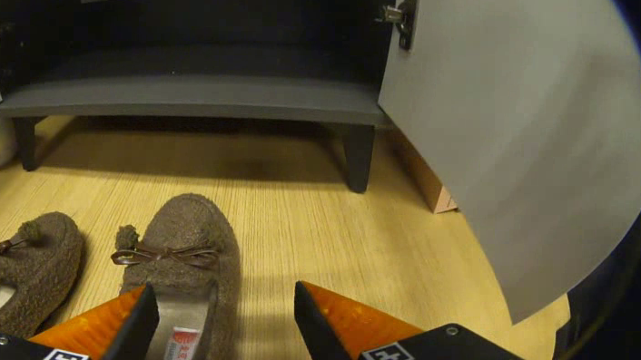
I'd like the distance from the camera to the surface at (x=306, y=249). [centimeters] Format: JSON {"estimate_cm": 29.3}
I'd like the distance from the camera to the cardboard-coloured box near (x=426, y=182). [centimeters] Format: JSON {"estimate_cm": 39.8}
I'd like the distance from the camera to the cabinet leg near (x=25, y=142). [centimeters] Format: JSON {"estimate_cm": 23.4}
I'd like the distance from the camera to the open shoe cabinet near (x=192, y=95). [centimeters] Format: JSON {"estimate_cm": 24.9}
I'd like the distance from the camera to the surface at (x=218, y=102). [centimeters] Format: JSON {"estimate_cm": 24.4}
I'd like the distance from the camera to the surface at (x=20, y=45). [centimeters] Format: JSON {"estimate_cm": 19.8}
